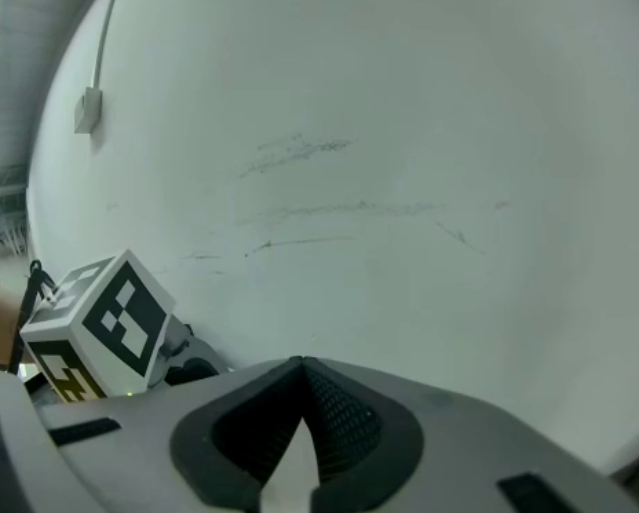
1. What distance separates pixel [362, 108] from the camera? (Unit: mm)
167
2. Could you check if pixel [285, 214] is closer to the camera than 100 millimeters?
No.
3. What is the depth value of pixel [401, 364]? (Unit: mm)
211
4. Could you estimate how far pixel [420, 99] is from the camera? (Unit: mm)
151
